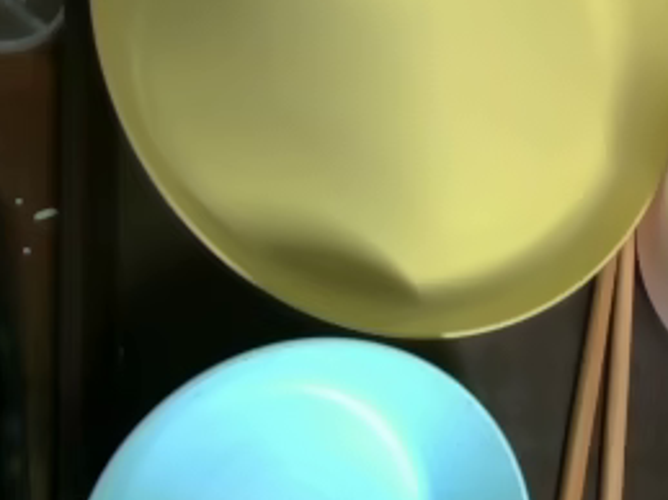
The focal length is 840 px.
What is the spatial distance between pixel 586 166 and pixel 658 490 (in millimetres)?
121

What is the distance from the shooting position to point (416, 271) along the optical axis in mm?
263

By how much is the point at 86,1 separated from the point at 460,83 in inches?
4.40

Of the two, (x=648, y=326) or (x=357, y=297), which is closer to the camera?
(x=357, y=297)

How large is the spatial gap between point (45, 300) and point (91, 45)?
0.07 m

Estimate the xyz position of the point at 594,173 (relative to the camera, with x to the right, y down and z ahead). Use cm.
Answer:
(8.8, -2.6, 27.9)

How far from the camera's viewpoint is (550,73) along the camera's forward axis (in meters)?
0.28

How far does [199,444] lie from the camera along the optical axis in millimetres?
237

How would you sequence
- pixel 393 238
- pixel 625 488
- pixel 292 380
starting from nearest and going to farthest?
pixel 292 380 < pixel 393 238 < pixel 625 488

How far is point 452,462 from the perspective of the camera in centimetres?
23.5

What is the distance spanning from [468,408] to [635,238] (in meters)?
0.10

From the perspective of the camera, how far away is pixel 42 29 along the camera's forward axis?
0.24 meters

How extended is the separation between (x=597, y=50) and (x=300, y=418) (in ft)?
0.52

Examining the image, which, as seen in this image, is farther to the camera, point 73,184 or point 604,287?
point 604,287

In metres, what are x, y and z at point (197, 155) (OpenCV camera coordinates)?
(-0.037, -0.026, 0.243)

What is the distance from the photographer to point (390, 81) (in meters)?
0.27

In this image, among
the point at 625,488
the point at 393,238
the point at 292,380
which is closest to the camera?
the point at 292,380

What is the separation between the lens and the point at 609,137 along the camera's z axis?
0.28 metres

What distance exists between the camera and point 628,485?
285 mm

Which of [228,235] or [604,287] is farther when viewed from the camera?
[604,287]

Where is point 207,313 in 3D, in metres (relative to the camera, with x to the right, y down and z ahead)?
(-0.035, 0.019, 0.246)

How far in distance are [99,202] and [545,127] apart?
0.469 ft

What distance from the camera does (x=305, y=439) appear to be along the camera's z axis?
9.68 inches
